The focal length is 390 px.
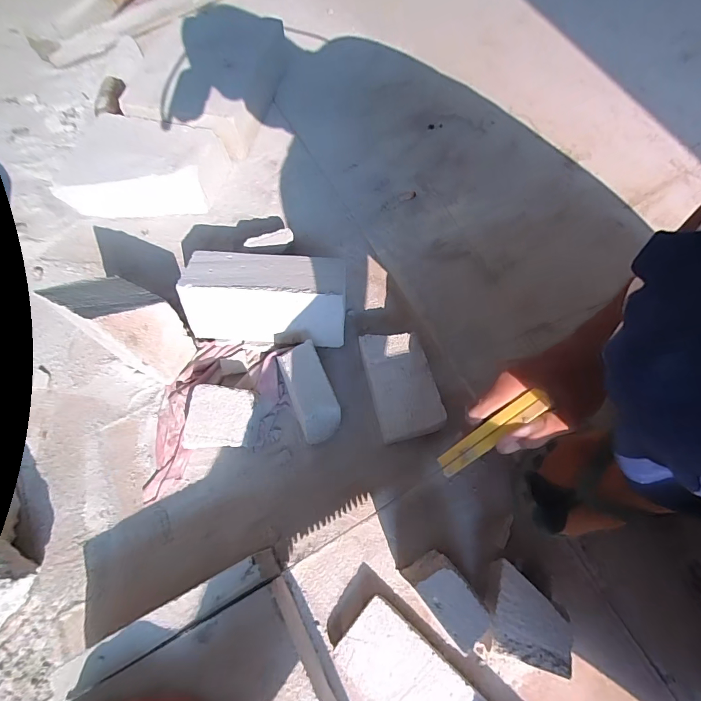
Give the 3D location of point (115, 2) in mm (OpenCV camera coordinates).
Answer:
(-463, -687, 786)

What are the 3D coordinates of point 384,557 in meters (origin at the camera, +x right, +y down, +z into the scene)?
(0.038, 0.231, 0.432)

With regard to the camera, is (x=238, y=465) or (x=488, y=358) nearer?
(x=238, y=465)

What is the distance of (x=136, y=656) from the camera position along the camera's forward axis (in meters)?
0.344

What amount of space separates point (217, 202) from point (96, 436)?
38.6cm

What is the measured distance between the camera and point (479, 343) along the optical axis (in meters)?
0.544

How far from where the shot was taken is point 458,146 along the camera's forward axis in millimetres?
688

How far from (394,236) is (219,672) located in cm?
57.0

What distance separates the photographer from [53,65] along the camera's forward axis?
76.7 cm

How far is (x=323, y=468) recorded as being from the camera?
46.5cm

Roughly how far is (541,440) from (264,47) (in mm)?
803

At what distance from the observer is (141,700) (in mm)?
323

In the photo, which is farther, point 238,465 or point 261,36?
point 261,36

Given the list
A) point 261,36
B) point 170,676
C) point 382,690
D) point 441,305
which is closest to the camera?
point 170,676

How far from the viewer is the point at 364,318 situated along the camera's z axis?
55.1 centimetres

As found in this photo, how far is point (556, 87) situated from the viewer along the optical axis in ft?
2.447

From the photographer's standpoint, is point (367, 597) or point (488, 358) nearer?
point (367, 597)

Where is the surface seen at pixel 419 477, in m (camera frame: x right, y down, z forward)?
(0.081, 0.150, 0.459)

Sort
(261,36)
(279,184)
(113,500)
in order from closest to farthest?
(113,500), (279,184), (261,36)

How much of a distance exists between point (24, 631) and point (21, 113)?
818mm

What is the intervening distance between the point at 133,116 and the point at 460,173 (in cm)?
52.8

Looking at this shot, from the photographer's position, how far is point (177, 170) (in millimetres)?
565

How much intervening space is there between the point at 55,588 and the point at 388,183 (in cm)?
70.5
